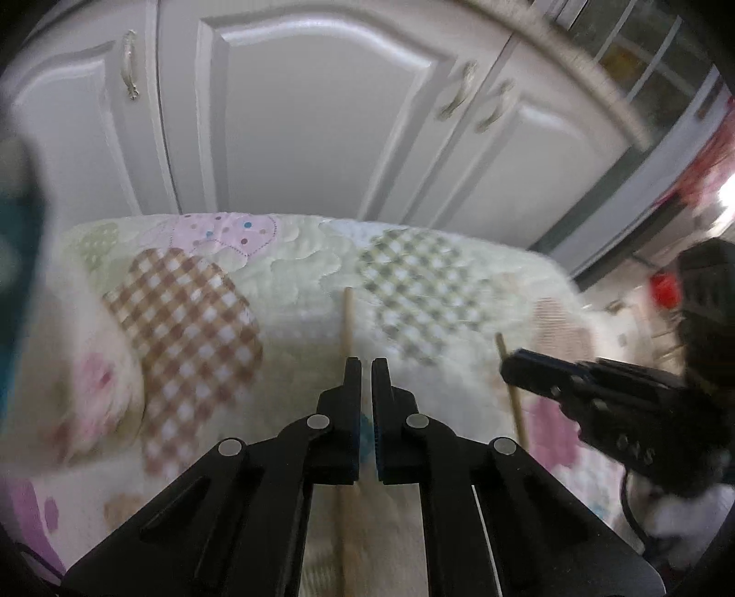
By my estimate, the quilted patchwork cloth at pixel (193, 321) is one hundred forty-seven millimetres from the camera.
Of pixel (574, 303) and pixel (335, 438), the one in front from the camera's view is pixel (335, 438).
In this image, the depth of the thin wooden stick at pixel (347, 316) is roughly one hundred seventy-seven millimetres.
The range from the camera to pixel (273, 246) is one hundred eighty-five millimetres.
In this image, the depth of pixel (522, 437) is roughly one hundred seventy-one millimetres.
Of the two, pixel (224, 341) and pixel (516, 166), the one nearest the camera is pixel (224, 341).
